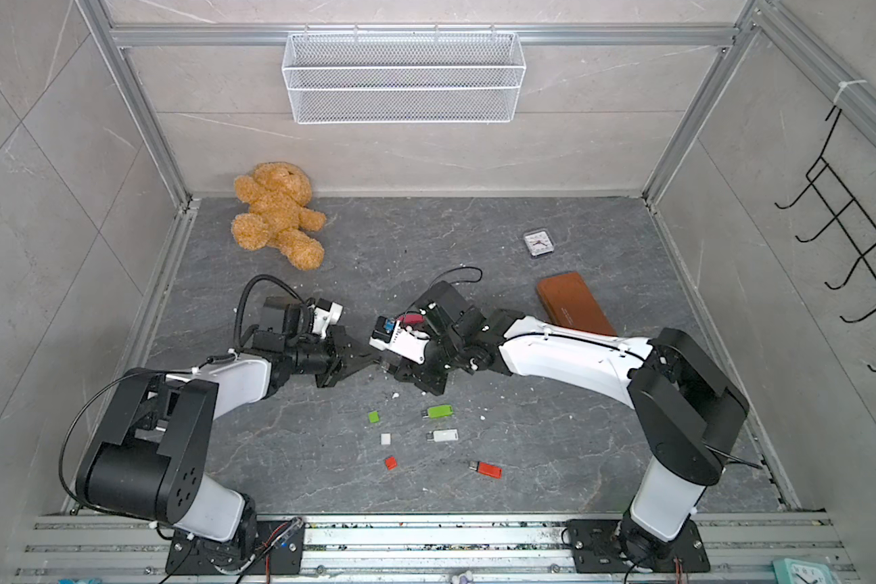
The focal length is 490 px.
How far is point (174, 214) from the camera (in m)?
1.257
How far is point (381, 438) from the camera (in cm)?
85.7
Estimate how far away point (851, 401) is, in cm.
73.2
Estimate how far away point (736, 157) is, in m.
0.985
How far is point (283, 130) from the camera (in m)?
1.126
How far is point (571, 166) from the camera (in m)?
1.203
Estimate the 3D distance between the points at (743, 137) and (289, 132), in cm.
94.2
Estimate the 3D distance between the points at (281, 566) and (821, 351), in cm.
90.2
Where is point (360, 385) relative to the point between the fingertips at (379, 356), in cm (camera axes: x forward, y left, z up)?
5.2, 3.6, -6.7
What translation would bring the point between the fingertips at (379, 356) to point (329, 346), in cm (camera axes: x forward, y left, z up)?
-5.9, 7.9, 3.1
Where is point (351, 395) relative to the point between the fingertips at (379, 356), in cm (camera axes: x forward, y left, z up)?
3.8, 5.2, -8.1
